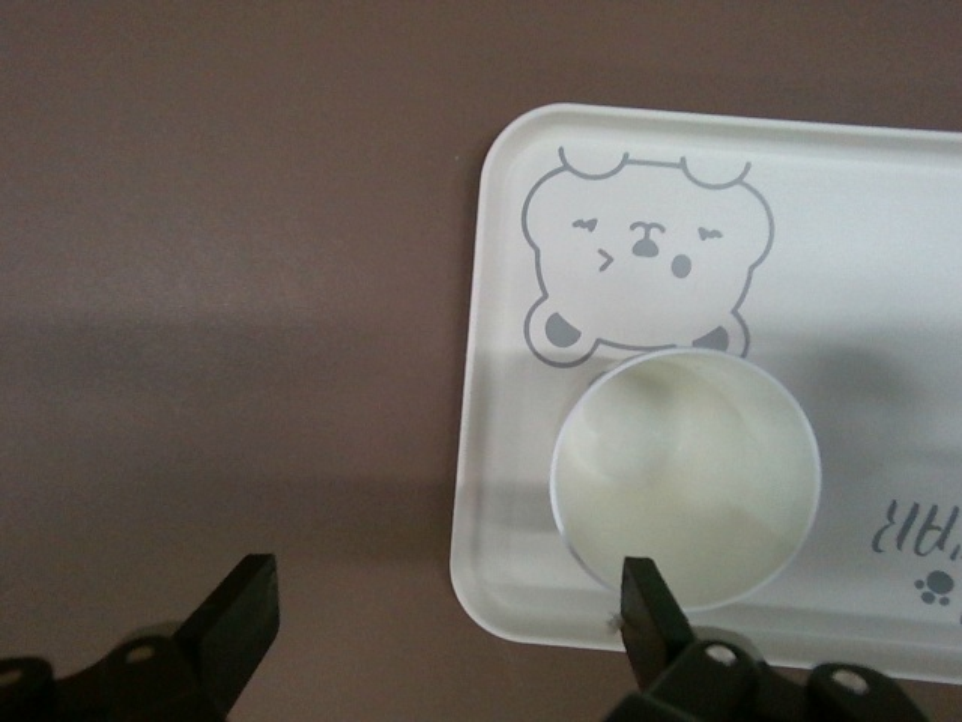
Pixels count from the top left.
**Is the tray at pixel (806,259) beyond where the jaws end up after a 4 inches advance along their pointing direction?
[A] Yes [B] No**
B

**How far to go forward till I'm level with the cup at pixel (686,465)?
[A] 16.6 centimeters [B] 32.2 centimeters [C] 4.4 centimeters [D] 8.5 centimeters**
D

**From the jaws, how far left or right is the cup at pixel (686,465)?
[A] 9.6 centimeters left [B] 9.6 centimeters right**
B

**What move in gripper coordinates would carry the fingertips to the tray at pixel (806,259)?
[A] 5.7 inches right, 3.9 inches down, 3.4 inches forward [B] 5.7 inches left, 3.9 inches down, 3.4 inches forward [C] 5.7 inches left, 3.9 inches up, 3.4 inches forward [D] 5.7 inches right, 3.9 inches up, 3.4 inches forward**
D

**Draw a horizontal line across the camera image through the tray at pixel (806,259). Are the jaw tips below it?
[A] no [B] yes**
B

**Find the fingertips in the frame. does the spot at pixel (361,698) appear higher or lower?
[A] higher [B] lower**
B

